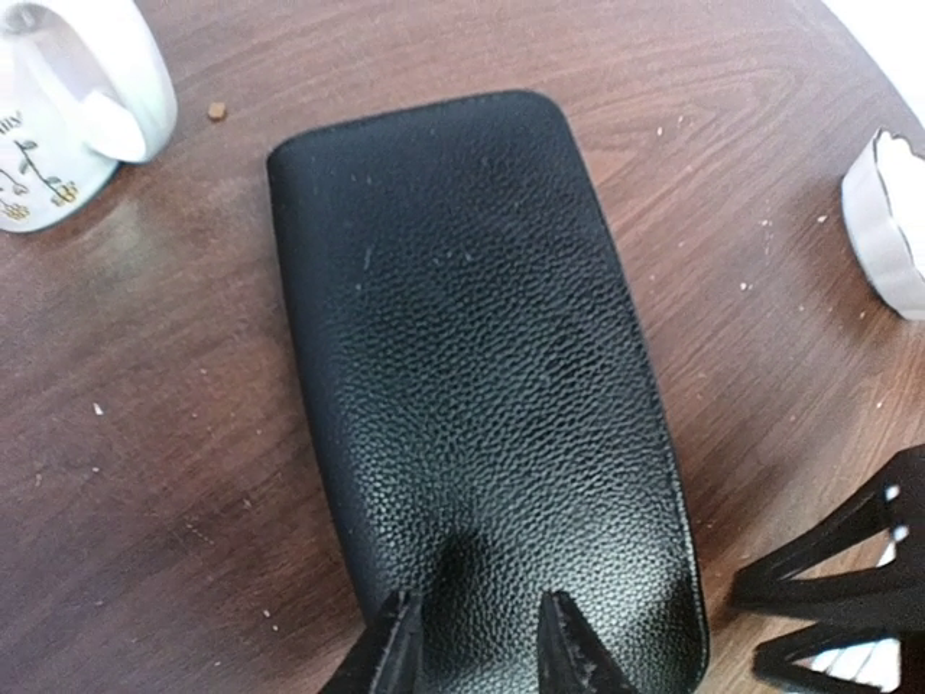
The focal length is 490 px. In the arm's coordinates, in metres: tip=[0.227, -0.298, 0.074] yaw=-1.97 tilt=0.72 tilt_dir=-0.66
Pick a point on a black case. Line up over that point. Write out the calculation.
Black case: at (489, 433)
Spot straight below the gripper: (455, 586)
Error right in the picture ~ 0.009 m
Error up in the picture ~ 0.043 m
Picture right, in the arm's axes = (cos(yaw), sin(yaw)) = (cos(-1.97), sin(-1.97)) = (-0.389, -0.921)
Picture up, in the arm's axes = (-sin(yaw), cos(yaw)) = (0.921, -0.389)
Move = error right * picture right + error up * picture up = 0.009 * (-0.389, -0.921) + 0.043 * (0.921, -0.389) = (0.036, -0.025) m
Goal = tip + move = (0.227, -0.298) + (0.036, -0.025) = (0.263, -0.323) m
Length of the move = sqrt(0.036**2 + (-0.025)**2) = 0.044 m
Lined up to begin with (within 0.02 m)? 0.044 >= 0.02, so no
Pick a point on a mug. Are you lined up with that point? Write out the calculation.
Mug: at (88, 100)
Spot straight below the gripper: (455, 586)
Error right in the picture ~ -0.135 m
Error up in the picture ~ 0.144 m
Picture right, in the arm's axes = (cos(yaw), sin(yaw)) = (cos(-1.97), sin(-1.97)) = (-0.389, -0.921)
Picture up, in the arm's axes = (-sin(yaw), cos(yaw)) = (0.921, -0.389)
Move = error right * picture right + error up * picture up = -0.135 * (-0.389, -0.921) + 0.144 * (0.921, -0.389) = (0.185, 0.068) m
Goal = tip + move = (0.227, -0.298) + (0.185, 0.068) = (0.412, -0.230) m
Length of the move = sqrt(0.185**2 + 0.068**2) = 0.197 m
Lined up (within 0.02 m)? 0.197 >= 0.02, so no
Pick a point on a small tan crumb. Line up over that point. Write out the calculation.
Small tan crumb: at (217, 109)
Spot straight below the gripper: (455, 586)
Error right in the picture ~ -0.103 m
Error up in the picture ~ 0.178 m
Picture right, in the arm's axes = (cos(yaw), sin(yaw)) = (cos(-1.97), sin(-1.97)) = (-0.389, -0.921)
Picture up, in the arm's axes = (-sin(yaw), cos(yaw)) = (0.921, -0.389)
Move = error right * picture right + error up * picture up = -0.103 * (-0.389, -0.921) + 0.178 * (0.921, -0.389) = (0.204, 0.026) m
Goal = tip + move = (0.227, -0.298) + (0.204, 0.026) = (0.431, -0.272) m
Length of the move = sqrt(0.204**2 + 0.026**2) = 0.206 m
Lined up to begin with (within 0.02 m)? 0.206 >= 0.02, so no
